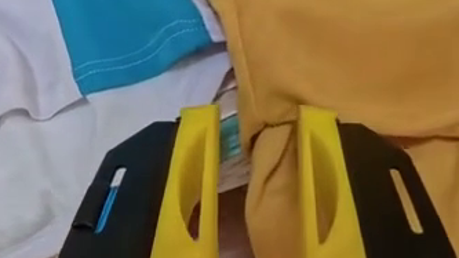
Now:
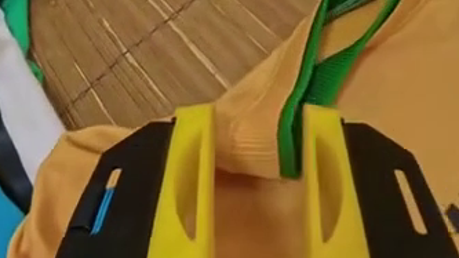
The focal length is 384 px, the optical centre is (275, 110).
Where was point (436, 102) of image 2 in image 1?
out of view
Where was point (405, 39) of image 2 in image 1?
out of view
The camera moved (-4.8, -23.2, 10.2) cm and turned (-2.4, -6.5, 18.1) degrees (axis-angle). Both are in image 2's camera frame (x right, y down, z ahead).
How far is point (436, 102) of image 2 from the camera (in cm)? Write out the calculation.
Match in image 1: out of view, so can't triangulate
Depth by eye ≈ 20.6 cm
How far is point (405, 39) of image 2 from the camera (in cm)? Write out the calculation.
Match in image 1: out of view, so can't triangulate
Depth by eye ≈ 22.2 cm
